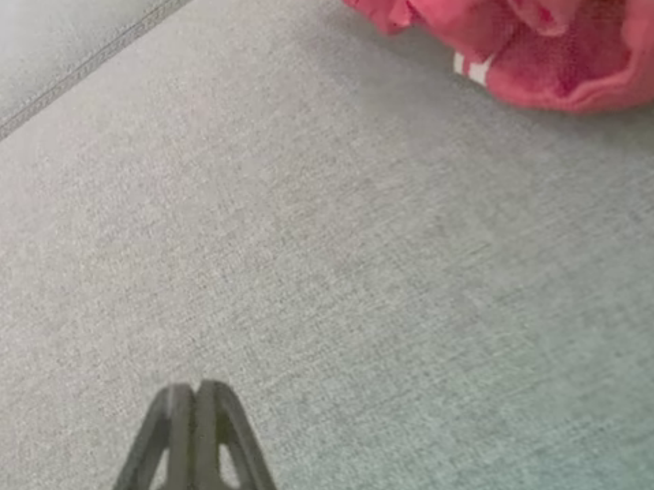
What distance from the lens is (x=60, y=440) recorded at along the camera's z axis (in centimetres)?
18.2

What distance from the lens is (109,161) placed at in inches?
11.06

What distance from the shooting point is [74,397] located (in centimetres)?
19.1

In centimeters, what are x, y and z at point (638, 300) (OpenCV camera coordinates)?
(6.3, 1.2, 15.4)

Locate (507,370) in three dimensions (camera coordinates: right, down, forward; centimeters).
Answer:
(3.8, 2.7, 15.3)

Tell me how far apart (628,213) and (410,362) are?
0.191 ft

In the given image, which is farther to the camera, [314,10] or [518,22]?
[314,10]

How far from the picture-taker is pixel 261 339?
181mm

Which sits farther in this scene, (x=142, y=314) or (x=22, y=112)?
(x=22, y=112)

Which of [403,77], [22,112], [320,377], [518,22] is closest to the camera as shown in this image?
[320,377]

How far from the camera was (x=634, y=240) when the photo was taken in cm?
16.4

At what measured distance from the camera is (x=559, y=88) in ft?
0.597

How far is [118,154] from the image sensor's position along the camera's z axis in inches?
11.07

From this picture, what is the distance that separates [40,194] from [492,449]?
228 millimetres

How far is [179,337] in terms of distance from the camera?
0.630 ft

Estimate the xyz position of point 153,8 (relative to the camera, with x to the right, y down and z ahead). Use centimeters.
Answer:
(-13.7, -18.6, 54.7)

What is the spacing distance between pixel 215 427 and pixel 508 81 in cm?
13.7

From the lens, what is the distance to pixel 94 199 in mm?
264

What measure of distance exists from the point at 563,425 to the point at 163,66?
0.258 metres

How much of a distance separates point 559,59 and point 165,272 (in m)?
0.121

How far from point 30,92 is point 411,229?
1.535 ft

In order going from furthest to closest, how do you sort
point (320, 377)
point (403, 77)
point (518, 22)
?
point (403, 77)
point (518, 22)
point (320, 377)

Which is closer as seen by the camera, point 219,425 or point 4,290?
point 219,425
